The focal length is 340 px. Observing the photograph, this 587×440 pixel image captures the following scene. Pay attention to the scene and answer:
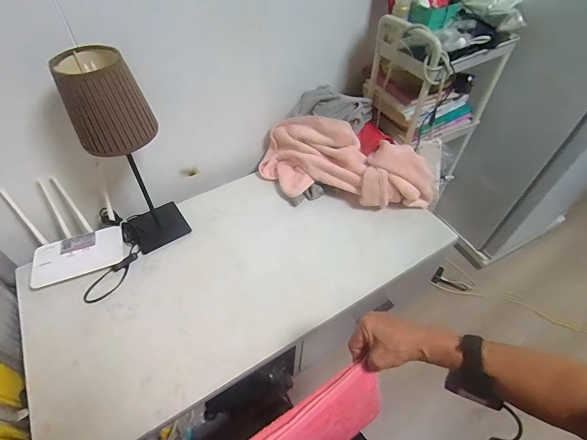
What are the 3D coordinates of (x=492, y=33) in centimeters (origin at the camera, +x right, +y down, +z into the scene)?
(50.4, -47.4, 85.3)

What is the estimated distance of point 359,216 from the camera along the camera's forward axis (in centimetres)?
95.5

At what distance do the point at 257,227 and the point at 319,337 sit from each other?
0.388 meters

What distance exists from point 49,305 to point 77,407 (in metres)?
0.236

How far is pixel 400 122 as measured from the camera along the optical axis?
101.7 centimetres

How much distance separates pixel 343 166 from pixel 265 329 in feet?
1.593

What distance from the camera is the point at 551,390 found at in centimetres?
39.9

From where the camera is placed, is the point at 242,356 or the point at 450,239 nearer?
the point at 242,356

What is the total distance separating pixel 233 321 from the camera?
0.766m

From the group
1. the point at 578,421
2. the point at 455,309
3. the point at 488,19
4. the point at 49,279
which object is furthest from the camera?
the point at 455,309

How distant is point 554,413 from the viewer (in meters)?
0.395

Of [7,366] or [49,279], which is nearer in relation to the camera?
[7,366]

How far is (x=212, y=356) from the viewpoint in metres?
0.713

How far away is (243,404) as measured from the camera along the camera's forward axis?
2.963ft

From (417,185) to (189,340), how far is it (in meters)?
0.688

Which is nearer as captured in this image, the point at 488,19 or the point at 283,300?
the point at 283,300

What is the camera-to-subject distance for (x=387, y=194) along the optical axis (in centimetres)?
92.1

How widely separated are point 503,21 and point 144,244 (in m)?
1.112

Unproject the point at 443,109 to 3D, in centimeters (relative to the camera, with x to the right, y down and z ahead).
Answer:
(47.7, -35.3, 107.4)

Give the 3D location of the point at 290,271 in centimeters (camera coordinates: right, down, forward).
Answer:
(-0.9, 12.6, 83.9)

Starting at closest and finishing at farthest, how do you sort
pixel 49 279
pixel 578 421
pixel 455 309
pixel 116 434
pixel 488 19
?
1. pixel 578 421
2. pixel 116 434
3. pixel 49 279
4. pixel 488 19
5. pixel 455 309

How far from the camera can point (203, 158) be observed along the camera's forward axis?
40.40 inches

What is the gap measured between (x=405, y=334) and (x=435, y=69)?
63.5cm
